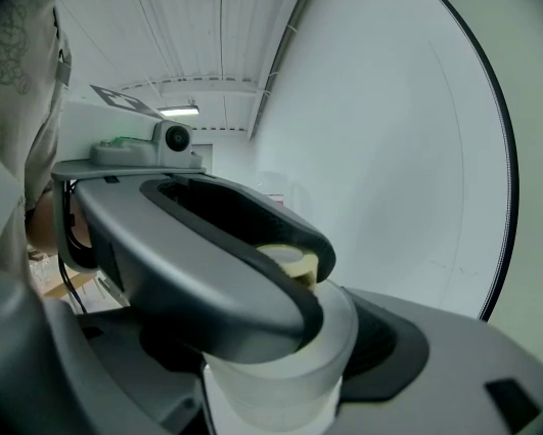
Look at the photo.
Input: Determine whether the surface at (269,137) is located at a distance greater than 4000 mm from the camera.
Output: no
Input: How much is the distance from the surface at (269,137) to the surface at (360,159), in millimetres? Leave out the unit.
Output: 1885
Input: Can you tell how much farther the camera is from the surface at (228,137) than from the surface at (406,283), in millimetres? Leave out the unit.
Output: 3617
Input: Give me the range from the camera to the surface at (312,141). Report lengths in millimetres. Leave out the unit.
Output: 849
